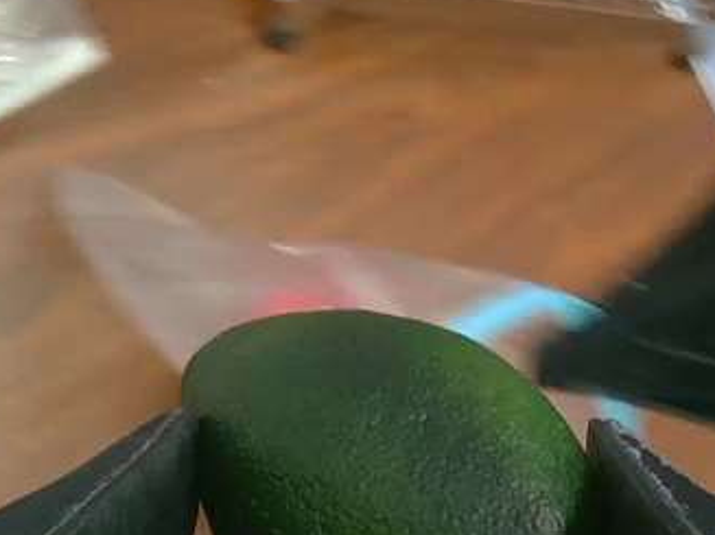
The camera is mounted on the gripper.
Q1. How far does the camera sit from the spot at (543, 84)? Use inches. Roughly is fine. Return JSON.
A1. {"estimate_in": 25}

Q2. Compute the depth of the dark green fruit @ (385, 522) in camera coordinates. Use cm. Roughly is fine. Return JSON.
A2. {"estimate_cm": 11}

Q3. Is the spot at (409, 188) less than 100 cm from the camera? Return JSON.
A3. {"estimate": true}

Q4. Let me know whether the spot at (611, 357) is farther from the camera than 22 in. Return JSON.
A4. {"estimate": false}

